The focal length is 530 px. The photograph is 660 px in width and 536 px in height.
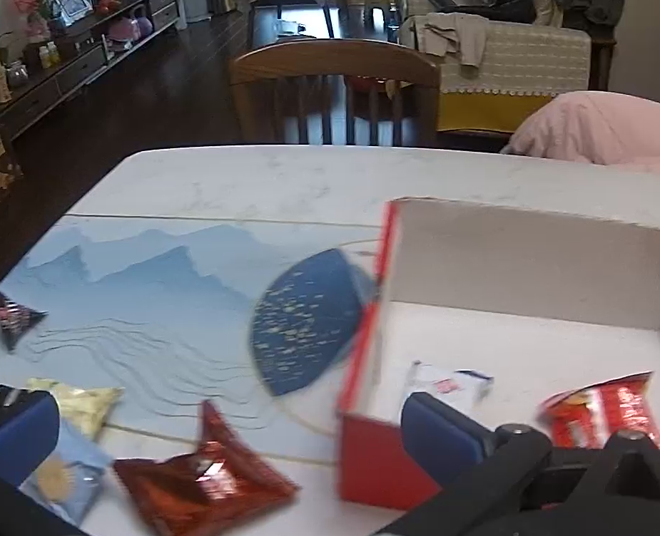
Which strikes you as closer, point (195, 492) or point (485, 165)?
point (195, 492)

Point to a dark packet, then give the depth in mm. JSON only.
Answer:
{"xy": [13, 319], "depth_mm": 444}

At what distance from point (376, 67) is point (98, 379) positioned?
33.65 inches

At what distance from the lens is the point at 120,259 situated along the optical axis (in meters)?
0.55

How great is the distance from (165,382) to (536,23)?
2.00 metres

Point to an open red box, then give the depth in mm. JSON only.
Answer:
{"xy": [365, 430], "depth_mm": 271}

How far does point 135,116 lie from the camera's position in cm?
278.6

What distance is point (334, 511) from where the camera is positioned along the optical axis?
33.2 centimetres

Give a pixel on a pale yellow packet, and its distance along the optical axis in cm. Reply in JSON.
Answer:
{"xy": [83, 405], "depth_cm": 35.5}

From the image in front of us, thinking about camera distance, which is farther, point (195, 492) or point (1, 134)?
point (1, 134)

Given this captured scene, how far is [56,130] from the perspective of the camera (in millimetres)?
2723

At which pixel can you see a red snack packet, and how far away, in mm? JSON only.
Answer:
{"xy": [601, 415], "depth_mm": 335}

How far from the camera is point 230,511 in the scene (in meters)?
0.30

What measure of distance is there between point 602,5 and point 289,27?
2756 millimetres

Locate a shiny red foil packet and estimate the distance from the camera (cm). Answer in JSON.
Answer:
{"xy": [205, 480], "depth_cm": 29.9}

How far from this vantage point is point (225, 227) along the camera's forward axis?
0.59m

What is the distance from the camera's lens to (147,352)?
446mm

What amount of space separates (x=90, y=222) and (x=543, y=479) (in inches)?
24.81

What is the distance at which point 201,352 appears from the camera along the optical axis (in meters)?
0.45

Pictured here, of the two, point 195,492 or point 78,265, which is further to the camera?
point 78,265

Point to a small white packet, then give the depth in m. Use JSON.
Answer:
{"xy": [447, 381], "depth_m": 0.389}

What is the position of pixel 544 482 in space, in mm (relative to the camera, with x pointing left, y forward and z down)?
(-39, 83, 37)

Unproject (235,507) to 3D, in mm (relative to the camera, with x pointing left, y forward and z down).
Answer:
(54, 301, 148)
